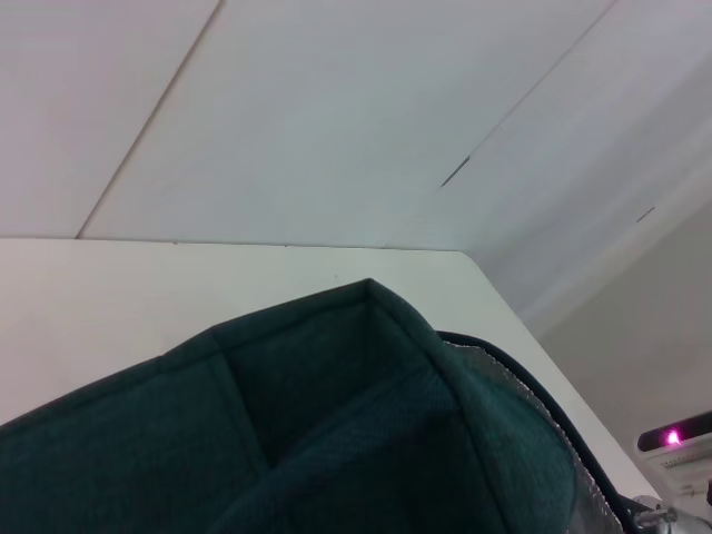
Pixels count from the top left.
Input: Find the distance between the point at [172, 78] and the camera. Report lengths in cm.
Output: 42.1
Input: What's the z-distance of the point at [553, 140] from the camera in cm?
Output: 80.9
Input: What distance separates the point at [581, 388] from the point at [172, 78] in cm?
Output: 154.4
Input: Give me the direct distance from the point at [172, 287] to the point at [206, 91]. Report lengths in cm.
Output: 15.9
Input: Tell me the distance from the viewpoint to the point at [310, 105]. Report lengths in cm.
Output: 51.2
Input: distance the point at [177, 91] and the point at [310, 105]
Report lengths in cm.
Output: 11.4
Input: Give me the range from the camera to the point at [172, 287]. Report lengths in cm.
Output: 52.4
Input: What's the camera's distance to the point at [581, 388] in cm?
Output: 173.2
